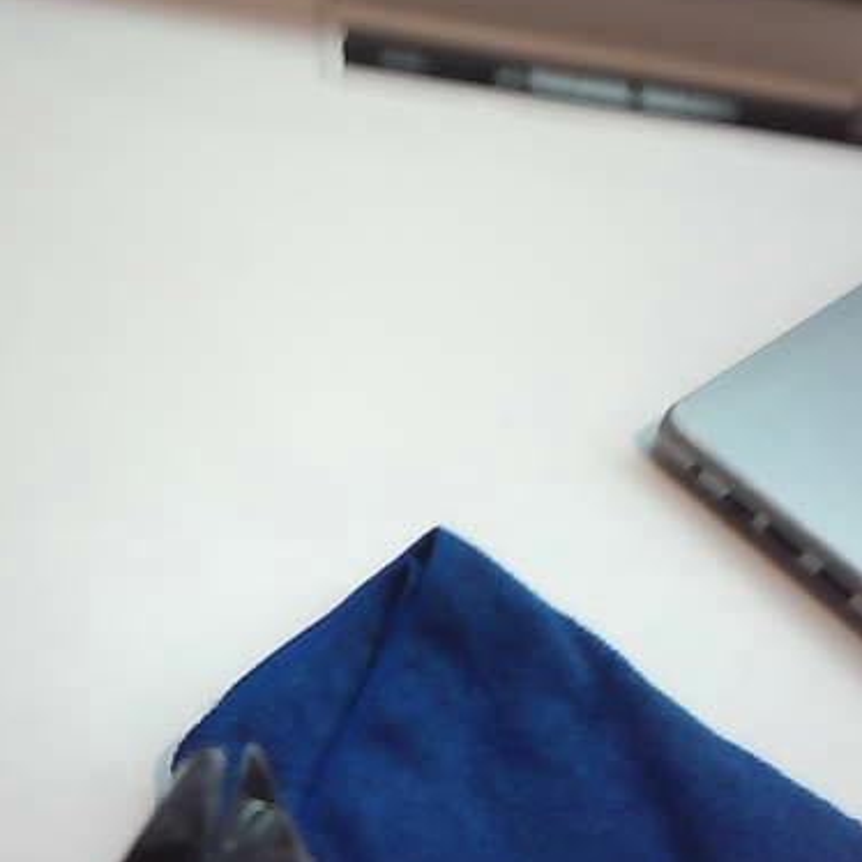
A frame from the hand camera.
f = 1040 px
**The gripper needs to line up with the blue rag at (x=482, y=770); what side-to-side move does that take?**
About 0.051m right.

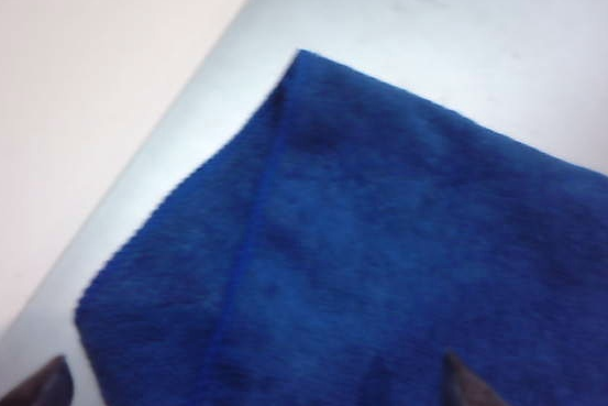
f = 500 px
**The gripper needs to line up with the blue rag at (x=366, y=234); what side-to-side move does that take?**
About 0.029m right.

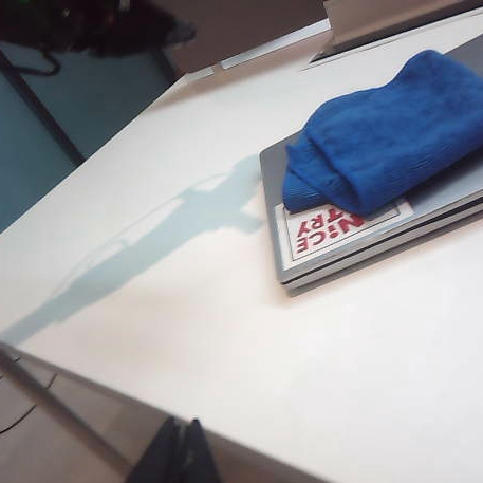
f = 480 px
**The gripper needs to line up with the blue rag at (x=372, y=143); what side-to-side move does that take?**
About 0.114m right.

